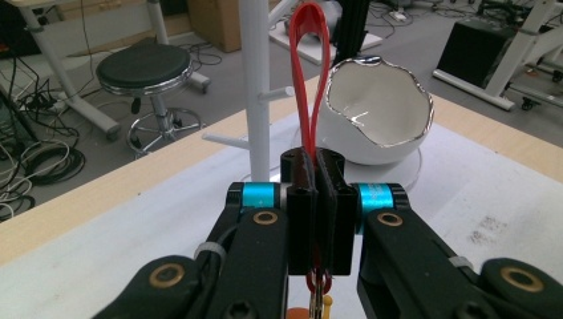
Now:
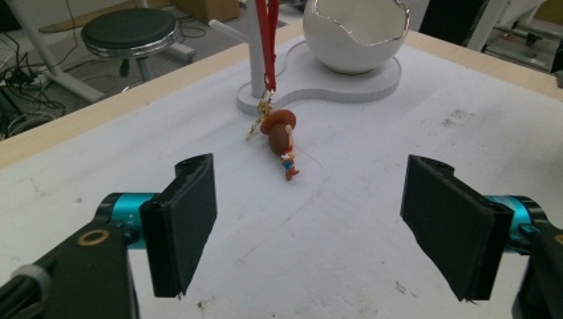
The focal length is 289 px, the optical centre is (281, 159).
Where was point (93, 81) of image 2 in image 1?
[109, 108]
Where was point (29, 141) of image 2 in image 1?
[7, 236]
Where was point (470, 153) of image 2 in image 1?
hidden
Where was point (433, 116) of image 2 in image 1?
[459, 225]
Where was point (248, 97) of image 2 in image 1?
hidden
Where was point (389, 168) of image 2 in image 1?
hidden
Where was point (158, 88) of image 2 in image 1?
[155, 166]
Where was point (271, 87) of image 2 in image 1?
hidden
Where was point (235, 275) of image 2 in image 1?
out of view
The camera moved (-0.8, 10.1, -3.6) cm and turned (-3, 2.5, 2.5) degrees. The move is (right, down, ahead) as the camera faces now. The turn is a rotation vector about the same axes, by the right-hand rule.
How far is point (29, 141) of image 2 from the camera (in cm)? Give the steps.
Same point in image 1: (7, 236)
Lens distortion: small
Corrected for the turn = (7, 236) rotated by (3, -2.5, -2.5) degrees = (-10, 235)
Disparity in y = 235 - 141 = 94 px
Pixels from centre = 235 - 159 = 76 px
Depth = (focal length * move down - pixels from centre * move ahead) / disparity = (289 * 10.1 - 76 * (-3.6)) / 94 = (2918.9 - (-273.6)) / 94 = 3192.5 / 94 = 34.0 cm
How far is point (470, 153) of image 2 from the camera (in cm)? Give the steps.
Same point in image 1: hidden, so can't triangulate
Depth ≈ 31.3 cm
